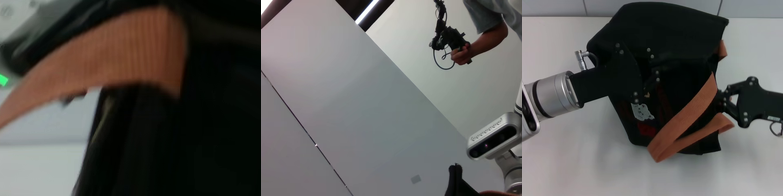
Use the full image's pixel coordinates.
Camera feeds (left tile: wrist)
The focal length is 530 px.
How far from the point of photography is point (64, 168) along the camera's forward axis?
0.77 meters

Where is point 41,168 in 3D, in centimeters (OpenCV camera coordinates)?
(-12.5, 9.8, 75.8)

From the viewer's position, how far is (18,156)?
2.618 ft

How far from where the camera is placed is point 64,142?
0.87 metres

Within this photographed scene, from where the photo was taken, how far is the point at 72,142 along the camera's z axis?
0.88m

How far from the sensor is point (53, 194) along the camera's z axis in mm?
675

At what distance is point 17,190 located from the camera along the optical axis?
683mm

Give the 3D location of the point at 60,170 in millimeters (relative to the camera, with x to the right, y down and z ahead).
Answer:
(-98, 101, 752)

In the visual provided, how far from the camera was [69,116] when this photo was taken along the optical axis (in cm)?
87.8

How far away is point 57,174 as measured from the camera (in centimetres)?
74.1
